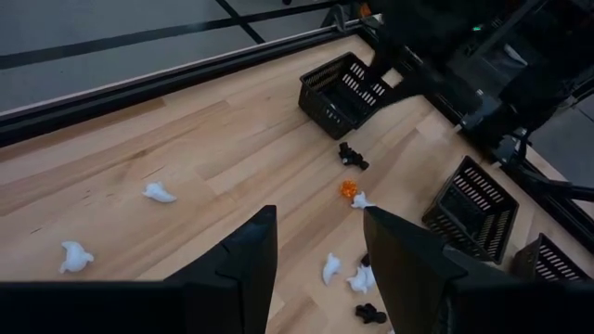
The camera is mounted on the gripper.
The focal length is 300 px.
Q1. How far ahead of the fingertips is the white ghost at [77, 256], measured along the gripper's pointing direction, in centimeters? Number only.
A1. 12.0

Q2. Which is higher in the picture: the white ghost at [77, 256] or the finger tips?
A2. the finger tips

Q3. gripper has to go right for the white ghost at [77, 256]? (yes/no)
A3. no

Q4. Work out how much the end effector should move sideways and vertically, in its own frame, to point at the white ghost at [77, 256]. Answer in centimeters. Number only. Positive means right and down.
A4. -20.3, 10.4

